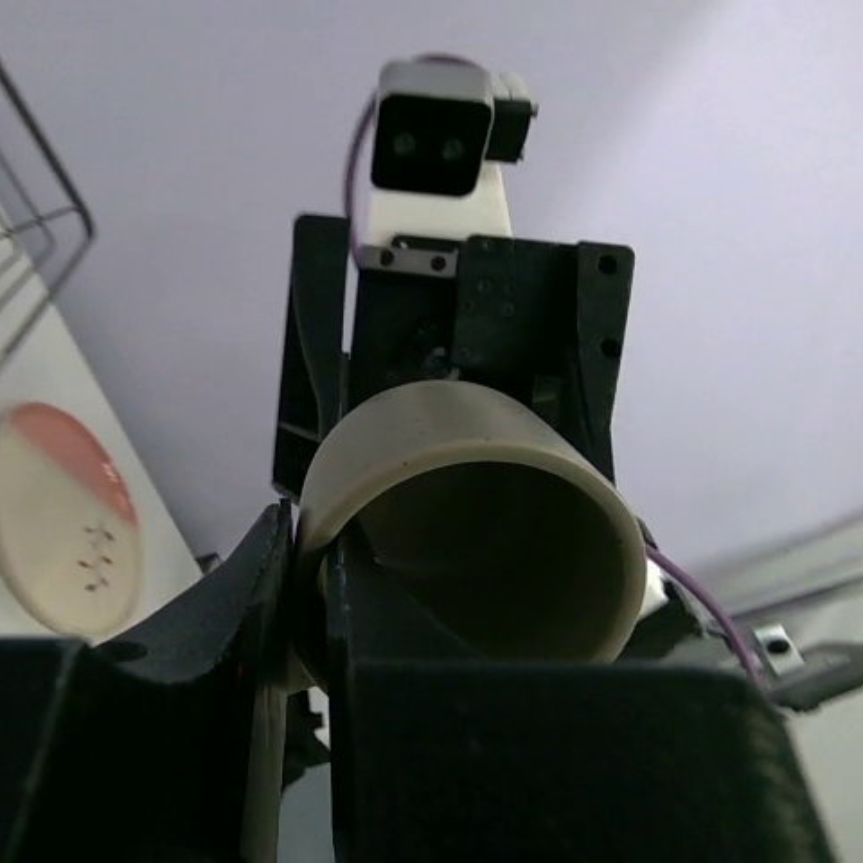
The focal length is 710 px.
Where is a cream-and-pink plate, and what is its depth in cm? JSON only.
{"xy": [58, 513], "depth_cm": 59.5}
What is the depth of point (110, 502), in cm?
68.1
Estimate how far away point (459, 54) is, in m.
0.675
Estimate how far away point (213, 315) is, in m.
0.775
